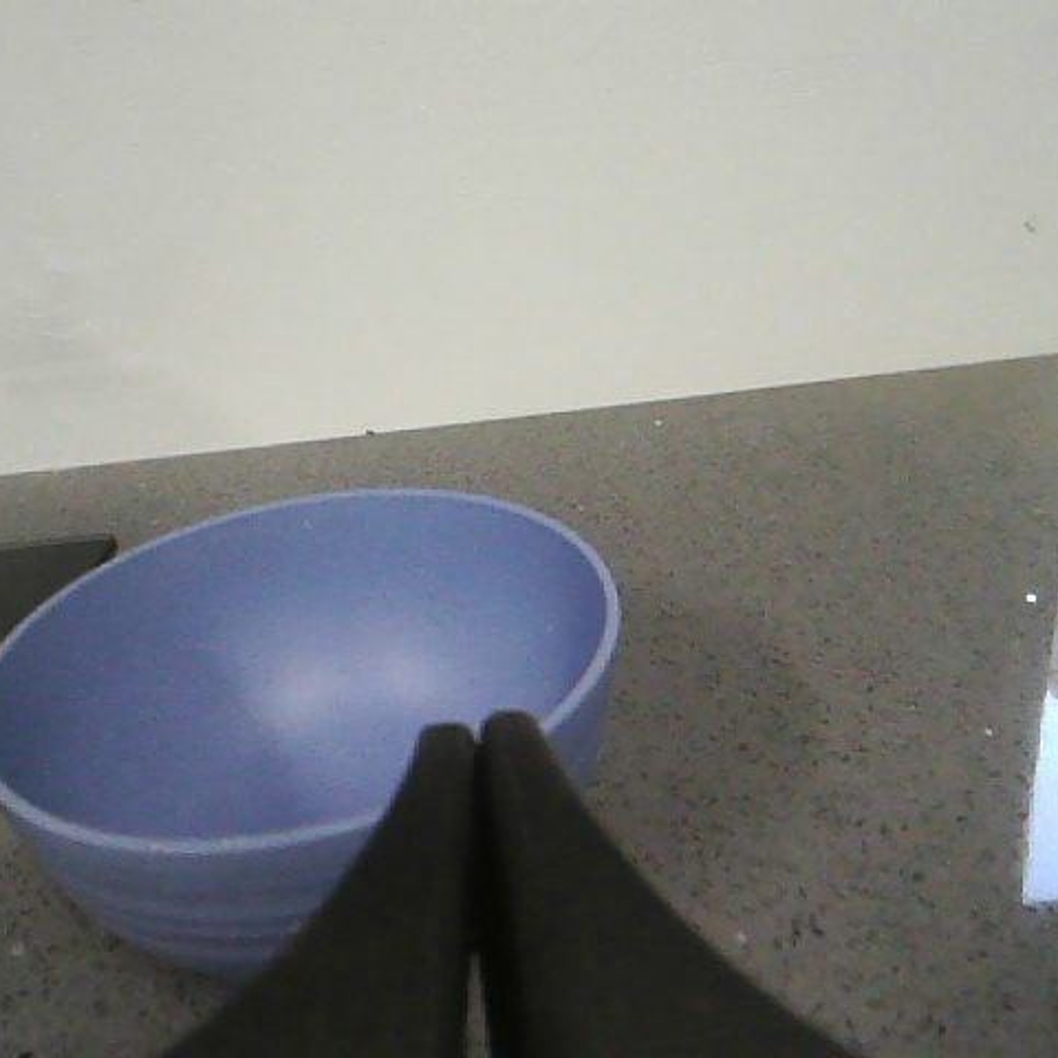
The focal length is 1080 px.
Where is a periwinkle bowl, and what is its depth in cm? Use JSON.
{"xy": [192, 728], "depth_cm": 30.8}
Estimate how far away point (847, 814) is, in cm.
28.0
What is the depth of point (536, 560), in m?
0.291
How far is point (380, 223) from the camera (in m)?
0.534
